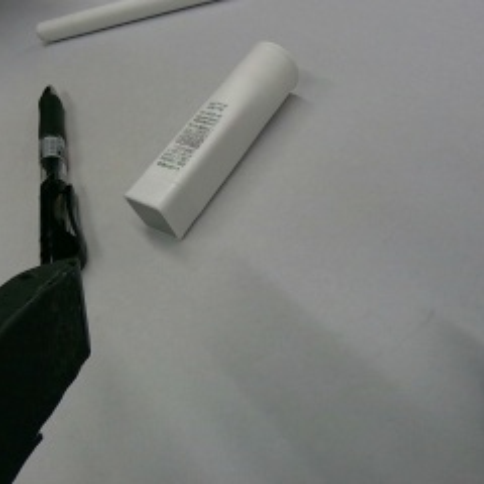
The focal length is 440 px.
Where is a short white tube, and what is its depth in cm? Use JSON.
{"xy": [170, 194], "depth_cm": 15.0}
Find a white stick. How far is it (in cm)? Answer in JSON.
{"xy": [63, 25], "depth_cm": 28.4}
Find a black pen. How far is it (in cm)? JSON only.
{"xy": [63, 245], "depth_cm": 16.3}
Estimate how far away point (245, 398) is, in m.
0.121
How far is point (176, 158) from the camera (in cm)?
15.7
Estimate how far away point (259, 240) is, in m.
0.152
